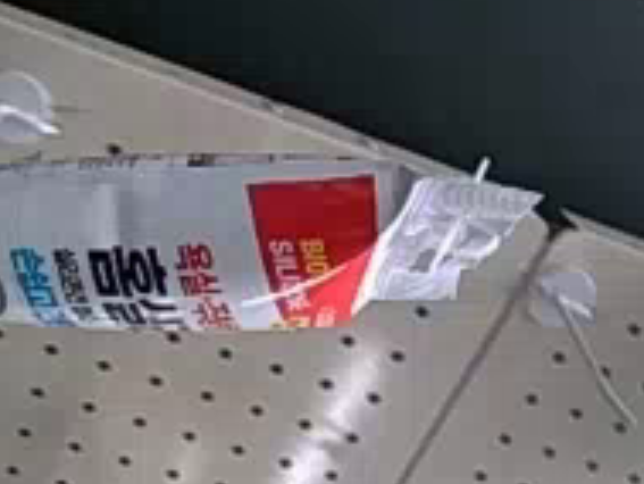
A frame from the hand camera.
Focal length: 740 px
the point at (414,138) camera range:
37.9 centimeters
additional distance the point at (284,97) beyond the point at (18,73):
4.8 centimeters
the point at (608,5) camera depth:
36.4 centimeters
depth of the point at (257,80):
35.8 centimeters
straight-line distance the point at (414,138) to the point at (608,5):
10.7 centimeters
